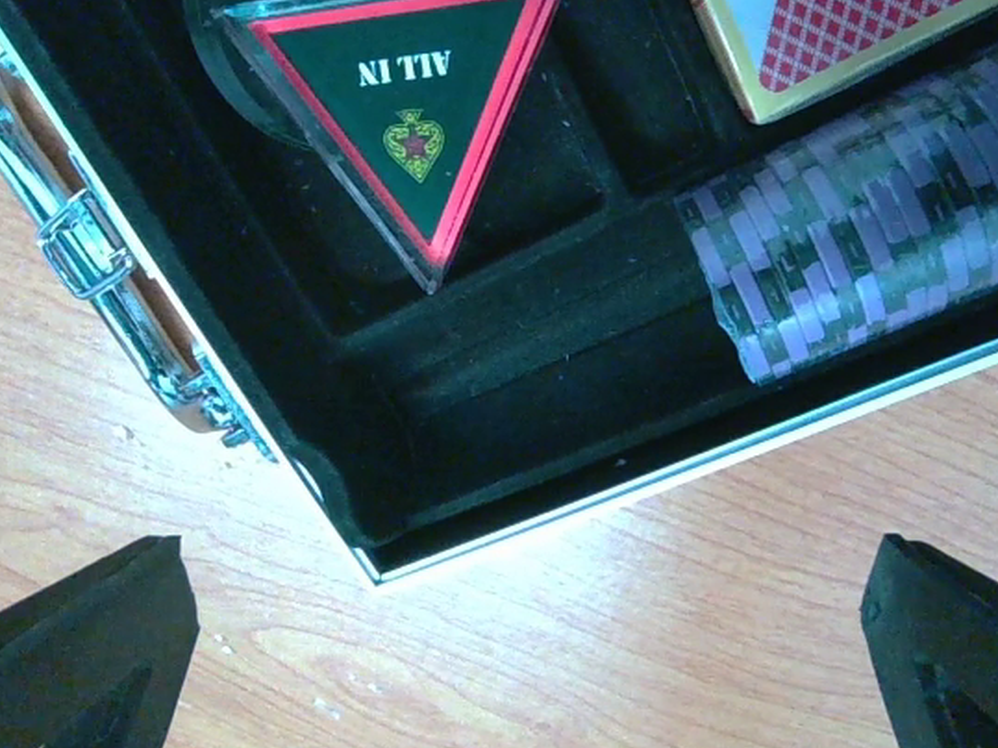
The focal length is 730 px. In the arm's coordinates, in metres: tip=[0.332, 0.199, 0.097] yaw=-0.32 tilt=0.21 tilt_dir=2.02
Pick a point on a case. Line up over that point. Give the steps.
Case: at (539, 513)
Where the gripper would land: (580, 370)
Gap right in the image ≈ -0.006 m
Gap up in the image ≈ -0.025 m
Image right, in the arm's axes = (cos(yaw), sin(yaw)) = (cos(-0.32), sin(-0.32)) = (0.949, -0.315)
Image up, in the arm's axes = (-sin(yaw), cos(yaw)) = (0.315, 0.949)
Move = gap right × image right + gap up × image up = -0.006 × (0.949, -0.315) + (-0.025) × (0.315, 0.949) = (-0.014, -0.022) m
Goal = tip + move = (0.332, 0.199) + (-0.014, -0.022) = (0.318, 0.177) m
Distance to move = √((-0.014)² + (-0.022)²) = 0.026 m
Already lined up (within 0.02 m)? 0.026 ≥ 0.02, so no
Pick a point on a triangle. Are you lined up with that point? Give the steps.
Triangle: at (413, 99)
Where the gripper would land: (580, 370)
Gap right in the image ≈ -0.034 m
Gap up in the image ≈ 0.060 m
Image right, in the arm's axes = (cos(yaw), sin(yaw)) = (cos(-0.32), sin(-0.32)) = (0.949, -0.315)
Image up, in the arm's axes = (-sin(yaw), cos(yaw)) = (0.315, 0.949)
Move = gap right × image right + gap up × image up = -0.034 × (0.949, -0.315) + 0.060 × (0.315, 0.949) = (-0.013, 0.068) m
Goal = tip + move = (0.332, 0.199) + (-0.013, 0.068) = (0.319, 0.267) m
Distance to move = √((-0.013)² + 0.068²) = 0.069 m
Lined up (within 0.02 m)? 0.069 ≥ 0.02, so no
